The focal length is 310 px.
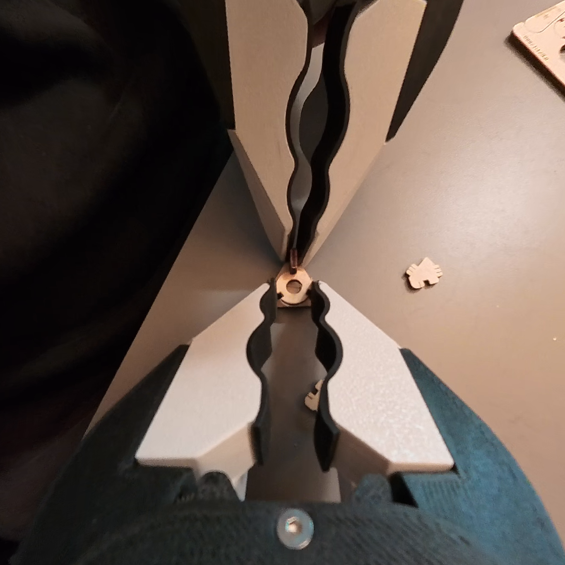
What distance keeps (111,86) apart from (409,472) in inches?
7.82

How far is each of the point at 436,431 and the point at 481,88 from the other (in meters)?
0.211

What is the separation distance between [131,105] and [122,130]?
1.4 cm

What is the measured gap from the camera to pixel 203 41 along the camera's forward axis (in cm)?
10.2

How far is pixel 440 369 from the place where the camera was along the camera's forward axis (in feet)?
0.458

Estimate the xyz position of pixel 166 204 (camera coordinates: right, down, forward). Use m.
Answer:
(-0.064, -0.041, 0.183)

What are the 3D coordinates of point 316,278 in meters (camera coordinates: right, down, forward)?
(0.018, 0.000, 0.161)

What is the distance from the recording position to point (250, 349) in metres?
0.093

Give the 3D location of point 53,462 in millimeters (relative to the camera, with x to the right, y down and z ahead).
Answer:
(-160, 129, 215)

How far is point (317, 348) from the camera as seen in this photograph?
11.2cm

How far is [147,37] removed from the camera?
17.4cm

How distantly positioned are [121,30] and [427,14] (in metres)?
0.142

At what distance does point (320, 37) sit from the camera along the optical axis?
0.483ft

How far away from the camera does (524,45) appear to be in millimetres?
194

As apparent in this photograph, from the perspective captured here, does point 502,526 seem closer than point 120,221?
Yes

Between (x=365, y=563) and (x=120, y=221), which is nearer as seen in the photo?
(x=365, y=563)

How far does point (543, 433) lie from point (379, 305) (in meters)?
0.090

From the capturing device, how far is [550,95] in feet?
0.608

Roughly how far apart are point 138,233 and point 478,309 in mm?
181

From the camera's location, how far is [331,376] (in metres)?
0.083
